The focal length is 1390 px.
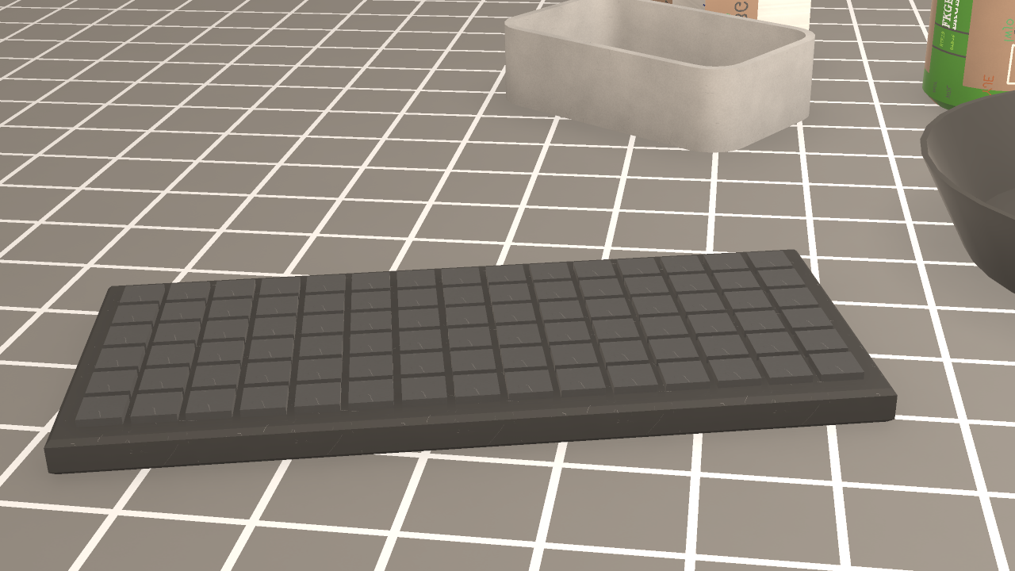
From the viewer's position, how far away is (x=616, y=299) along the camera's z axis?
1.848 feet

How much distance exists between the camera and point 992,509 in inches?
17.86

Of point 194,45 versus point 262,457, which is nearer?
point 262,457

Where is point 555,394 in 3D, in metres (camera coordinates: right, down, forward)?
(0.017, 0.039, 0.500)

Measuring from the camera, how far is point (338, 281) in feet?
1.915

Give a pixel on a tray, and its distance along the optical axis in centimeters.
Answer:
(656, 82), 77.5 centimeters

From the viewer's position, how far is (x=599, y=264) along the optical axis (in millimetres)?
595

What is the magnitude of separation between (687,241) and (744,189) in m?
0.077

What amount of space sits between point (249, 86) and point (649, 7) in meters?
0.264

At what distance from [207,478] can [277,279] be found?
12.8cm

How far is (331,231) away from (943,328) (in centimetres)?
28.9

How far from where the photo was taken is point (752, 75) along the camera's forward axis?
76.3cm

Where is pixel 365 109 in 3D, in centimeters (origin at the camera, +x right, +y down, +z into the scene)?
(-8.7, -10.9, 85.4)

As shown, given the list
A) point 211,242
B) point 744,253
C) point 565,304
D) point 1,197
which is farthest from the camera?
point 1,197

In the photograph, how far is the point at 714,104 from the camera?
75.8 cm

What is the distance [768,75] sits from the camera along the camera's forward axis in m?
0.776

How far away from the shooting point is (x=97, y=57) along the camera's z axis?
3.190 feet
